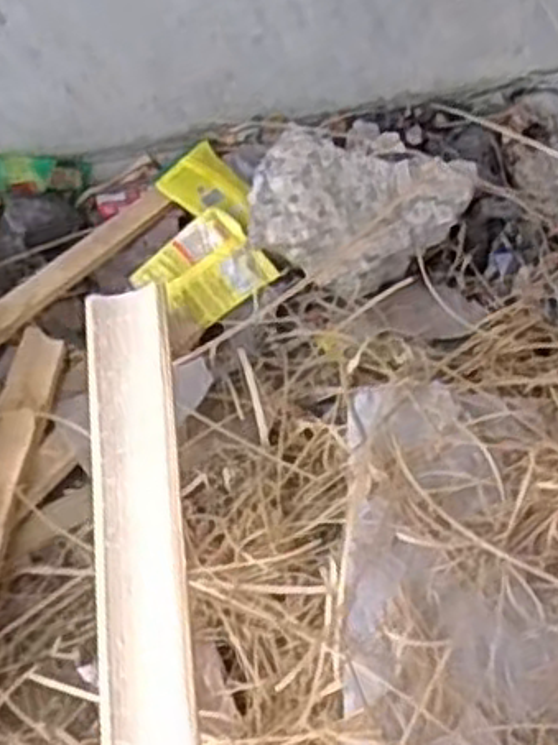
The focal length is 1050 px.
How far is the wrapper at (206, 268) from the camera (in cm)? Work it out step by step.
Edge pixels: (135, 288), (223, 211)
True size ≈ 12.0 cm
Size in the image = √((223 − 135)² + (288 − 211)²) = 117 px
Depth = focal length × true size ÷ size in the image = 1050 × 12.0 ÷ 117 = 107.7 cm
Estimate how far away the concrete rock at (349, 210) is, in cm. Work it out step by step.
Edge pixels: (248, 198), (472, 198)
True size ≈ 24.0 cm
Size in the image = 472 − 248 = 224 px
Depth = focal length × true size ÷ size in the image = 1050 × 24.0 ÷ 224 = 112.5 cm
